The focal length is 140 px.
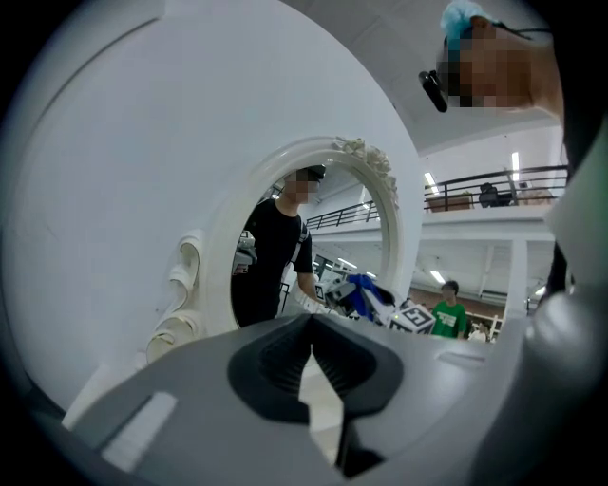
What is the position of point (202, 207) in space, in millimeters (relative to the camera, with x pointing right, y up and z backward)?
(-182, 61, -211)

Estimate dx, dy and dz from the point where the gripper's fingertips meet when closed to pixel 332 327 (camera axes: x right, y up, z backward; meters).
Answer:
(0.007, -0.001, 0.026)

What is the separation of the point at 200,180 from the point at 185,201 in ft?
0.148

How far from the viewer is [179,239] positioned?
195mm

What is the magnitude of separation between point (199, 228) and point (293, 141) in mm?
249

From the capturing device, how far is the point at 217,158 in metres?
0.214

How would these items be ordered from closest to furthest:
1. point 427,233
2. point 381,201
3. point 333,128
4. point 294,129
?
point 294,129
point 333,128
point 381,201
point 427,233

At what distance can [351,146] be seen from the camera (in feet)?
1.056

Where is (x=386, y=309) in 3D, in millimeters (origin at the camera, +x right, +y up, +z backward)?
(185, -160, -298)

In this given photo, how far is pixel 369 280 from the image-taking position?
372 millimetres

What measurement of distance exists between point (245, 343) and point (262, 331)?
0.049 ft

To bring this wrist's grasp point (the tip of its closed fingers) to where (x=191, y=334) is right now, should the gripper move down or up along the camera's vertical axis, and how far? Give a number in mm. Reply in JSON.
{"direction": "down", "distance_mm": 101}

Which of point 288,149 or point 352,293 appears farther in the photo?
point 352,293

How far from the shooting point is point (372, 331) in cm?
7.2

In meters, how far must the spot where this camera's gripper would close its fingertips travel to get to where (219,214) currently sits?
0.210

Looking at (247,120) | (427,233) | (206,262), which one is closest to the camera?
(206,262)

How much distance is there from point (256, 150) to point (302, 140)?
0.336 feet

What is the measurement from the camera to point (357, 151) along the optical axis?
1.090 feet

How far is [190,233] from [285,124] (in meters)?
0.302

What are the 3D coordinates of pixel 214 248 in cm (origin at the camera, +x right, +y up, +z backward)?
(-14.7, -0.9, -20.1)

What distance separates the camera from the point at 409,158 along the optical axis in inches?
24.02

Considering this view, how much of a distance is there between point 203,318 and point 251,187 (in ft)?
0.775

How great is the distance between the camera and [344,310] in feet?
1.351

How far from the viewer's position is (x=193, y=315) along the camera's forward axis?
0.186 m

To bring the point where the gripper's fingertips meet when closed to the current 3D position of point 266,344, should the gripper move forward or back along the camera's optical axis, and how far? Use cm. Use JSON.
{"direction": "back", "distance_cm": 4.7}

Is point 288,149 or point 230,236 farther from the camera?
point 288,149

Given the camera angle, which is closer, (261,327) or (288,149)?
(261,327)
